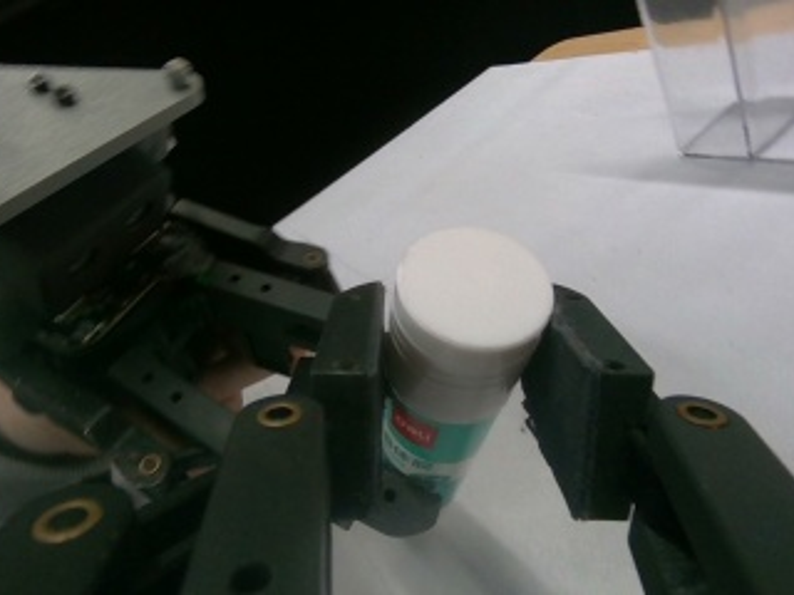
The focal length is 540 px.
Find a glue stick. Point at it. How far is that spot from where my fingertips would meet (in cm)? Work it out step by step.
Where the fingertips would meet: pixel (451, 328), depth: about 11.2 cm
Glue stick: pixel (470, 316), depth: about 8.4 cm
Forward = object depth - fingertip depth = 8.4 - 11.2 = -2.8 cm
Right of the fingertips: about 0.1 cm
Down from the fingertips: about -0.4 cm
Straight-line distance = sqrt(forward^2 + right^2 + down^2) = sqrt((-2.8)^2 + 0.1^2 + (-0.4)^2) = 2.8 cm
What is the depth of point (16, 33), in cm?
77.1
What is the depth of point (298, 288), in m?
0.160
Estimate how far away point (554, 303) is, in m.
0.093
